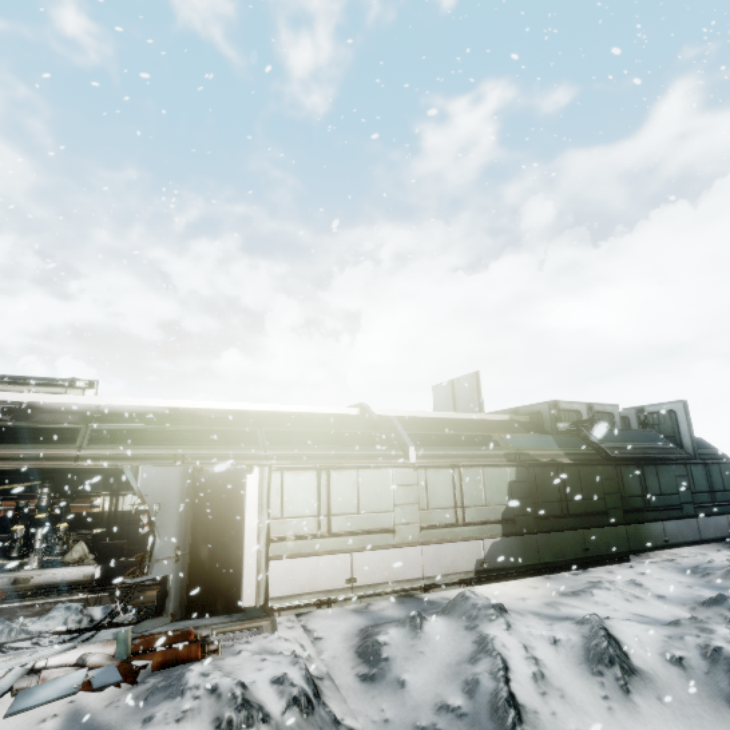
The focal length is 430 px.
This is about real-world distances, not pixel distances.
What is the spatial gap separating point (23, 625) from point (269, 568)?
433 centimetres

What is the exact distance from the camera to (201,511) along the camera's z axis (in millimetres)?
8274

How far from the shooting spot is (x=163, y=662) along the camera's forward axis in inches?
237

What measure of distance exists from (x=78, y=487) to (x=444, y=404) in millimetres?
15794

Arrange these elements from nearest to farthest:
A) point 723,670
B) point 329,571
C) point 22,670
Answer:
point 22,670, point 723,670, point 329,571

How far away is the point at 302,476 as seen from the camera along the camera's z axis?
919cm

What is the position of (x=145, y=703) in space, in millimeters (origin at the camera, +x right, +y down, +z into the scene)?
(-2694, 4164, 5063)

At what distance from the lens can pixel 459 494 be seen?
427 inches

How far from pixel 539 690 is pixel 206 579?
583cm

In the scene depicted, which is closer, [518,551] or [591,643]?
[591,643]

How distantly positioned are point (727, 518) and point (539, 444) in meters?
8.02

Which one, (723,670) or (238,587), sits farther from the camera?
(238,587)

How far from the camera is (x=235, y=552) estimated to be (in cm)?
837

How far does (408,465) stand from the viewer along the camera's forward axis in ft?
34.1

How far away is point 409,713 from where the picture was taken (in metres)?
5.73

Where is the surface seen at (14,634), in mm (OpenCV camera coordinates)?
(-5715, 4412, 6654)

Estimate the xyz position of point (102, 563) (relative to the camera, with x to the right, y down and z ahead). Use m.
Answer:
(-7.99, 6.08, 12.57)

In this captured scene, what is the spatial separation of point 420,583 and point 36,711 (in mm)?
7136

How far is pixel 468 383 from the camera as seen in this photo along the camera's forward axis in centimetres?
2011

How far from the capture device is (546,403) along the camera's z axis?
16.1 meters

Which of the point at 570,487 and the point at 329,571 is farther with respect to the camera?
the point at 570,487

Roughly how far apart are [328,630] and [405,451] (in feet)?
14.6

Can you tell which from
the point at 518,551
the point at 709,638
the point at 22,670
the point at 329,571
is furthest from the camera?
the point at 518,551
